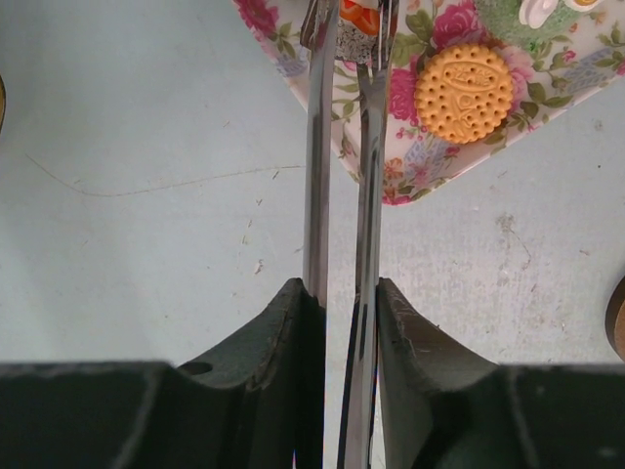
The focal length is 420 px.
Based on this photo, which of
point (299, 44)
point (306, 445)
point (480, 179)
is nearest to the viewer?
point (306, 445)

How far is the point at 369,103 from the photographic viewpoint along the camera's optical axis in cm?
16.7

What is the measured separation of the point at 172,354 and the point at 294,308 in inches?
8.55

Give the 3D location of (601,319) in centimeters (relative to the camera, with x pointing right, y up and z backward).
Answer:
(19.3, -5.6, -26.3)

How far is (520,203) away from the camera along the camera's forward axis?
0.235 m

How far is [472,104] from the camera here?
8.00 inches

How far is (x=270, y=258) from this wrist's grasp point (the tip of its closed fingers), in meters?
0.121

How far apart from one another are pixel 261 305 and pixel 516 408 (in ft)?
0.815

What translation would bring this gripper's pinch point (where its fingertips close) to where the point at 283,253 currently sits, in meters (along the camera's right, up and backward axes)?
(-0.028, 0.006, -0.112)

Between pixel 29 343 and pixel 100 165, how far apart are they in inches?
5.87

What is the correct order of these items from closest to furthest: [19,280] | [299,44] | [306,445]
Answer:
[306,445] → [299,44] → [19,280]

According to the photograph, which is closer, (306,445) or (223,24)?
(306,445)

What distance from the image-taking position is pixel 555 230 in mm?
240

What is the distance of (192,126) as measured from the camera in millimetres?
234

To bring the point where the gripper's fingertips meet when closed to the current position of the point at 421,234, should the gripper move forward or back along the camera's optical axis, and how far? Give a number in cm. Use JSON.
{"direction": "forward", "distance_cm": 9.9}

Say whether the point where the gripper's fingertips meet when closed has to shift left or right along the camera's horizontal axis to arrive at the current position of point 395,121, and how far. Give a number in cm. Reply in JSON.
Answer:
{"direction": "right", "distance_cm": 3.4}

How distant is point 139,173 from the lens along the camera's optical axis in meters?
0.248

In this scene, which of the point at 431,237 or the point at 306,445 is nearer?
the point at 306,445

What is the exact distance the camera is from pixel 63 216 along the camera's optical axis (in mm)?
264

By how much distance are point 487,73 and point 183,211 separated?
0.183 metres

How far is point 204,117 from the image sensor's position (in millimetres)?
232

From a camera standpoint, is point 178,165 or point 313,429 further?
point 178,165

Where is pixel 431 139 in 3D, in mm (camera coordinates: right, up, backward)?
(64, 52, -223)

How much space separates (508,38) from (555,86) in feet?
0.118

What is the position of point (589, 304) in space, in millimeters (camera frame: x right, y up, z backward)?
(182, -46, -259)

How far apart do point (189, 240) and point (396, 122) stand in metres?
0.142

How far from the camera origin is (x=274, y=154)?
0.237 metres
